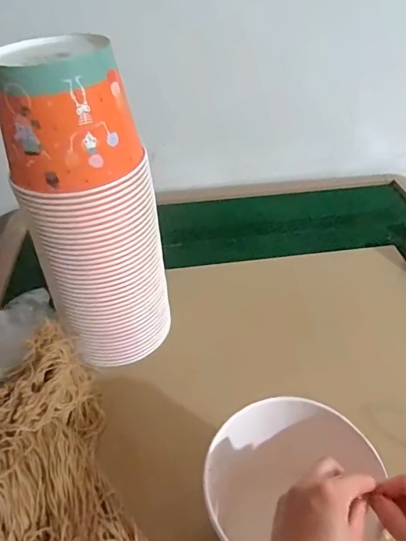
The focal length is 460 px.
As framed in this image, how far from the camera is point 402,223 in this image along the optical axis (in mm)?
927

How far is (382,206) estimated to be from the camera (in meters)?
0.983

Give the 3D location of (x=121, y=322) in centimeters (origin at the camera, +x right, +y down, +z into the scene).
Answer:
(-10.9, 7.0, 62.7)

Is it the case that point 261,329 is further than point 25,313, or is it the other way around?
point 261,329

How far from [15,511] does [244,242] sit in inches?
26.12

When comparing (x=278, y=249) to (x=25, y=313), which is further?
(x=278, y=249)

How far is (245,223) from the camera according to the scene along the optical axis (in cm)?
99.9

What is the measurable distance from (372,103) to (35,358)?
1.154 m

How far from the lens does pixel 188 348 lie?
0.903 metres

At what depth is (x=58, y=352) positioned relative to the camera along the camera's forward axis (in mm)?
601

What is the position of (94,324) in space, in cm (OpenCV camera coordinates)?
(-14.4, 7.2, 62.0)

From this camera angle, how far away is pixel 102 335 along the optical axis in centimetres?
62.8

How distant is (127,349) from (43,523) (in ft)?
0.745

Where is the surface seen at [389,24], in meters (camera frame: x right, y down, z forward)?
(0.500, -0.657, 1.181)

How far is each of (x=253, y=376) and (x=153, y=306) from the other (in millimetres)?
324

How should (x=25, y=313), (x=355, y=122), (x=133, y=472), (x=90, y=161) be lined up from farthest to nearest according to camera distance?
(x=355, y=122)
(x=25, y=313)
(x=133, y=472)
(x=90, y=161)

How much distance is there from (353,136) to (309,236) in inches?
20.89

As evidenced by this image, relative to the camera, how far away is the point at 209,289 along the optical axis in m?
0.917

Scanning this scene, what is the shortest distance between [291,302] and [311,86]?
29.90 inches

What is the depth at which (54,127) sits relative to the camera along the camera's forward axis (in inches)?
18.35

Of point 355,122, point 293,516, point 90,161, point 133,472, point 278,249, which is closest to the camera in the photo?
point 293,516

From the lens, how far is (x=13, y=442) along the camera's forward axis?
529 millimetres

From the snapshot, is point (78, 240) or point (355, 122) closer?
point (78, 240)
